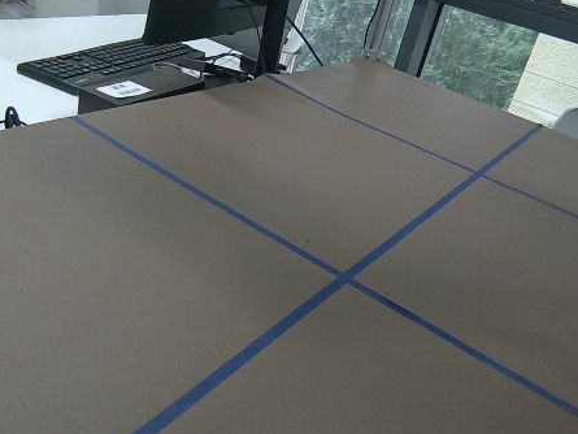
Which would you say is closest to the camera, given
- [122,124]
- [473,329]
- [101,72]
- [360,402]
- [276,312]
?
[360,402]

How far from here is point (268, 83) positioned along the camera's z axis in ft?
3.34

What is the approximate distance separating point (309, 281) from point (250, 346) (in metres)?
0.11

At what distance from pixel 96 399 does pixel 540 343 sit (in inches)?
15.04

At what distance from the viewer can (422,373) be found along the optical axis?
475 millimetres

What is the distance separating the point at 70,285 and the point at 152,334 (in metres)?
0.08

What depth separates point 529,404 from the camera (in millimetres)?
471

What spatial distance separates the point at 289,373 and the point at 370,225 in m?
0.26

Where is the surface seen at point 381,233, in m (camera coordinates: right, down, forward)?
(0.100, 0.017, 0.656)

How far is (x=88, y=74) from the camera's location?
1.11m

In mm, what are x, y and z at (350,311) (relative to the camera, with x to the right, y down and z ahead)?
(52, 80, 520)

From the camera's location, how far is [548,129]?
3.836ft

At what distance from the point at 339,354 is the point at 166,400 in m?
0.14

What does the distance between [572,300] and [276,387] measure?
14.15 inches

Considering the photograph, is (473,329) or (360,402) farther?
(473,329)

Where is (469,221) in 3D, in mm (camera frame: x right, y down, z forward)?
(218, 5, 733)

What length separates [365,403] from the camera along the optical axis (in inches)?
16.98

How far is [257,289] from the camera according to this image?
20.34 inches

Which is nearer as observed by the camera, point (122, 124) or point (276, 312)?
point (276, 312)

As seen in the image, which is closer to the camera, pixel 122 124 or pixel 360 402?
pixel 360 402

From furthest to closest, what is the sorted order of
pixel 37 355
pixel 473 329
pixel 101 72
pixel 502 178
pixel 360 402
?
pixel 101 72 > pixel 502 178 > pixel 473 329 > pixel 360 402 > pixel 37 355

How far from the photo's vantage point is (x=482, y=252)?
671mm

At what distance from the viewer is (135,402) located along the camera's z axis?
1.262 ft
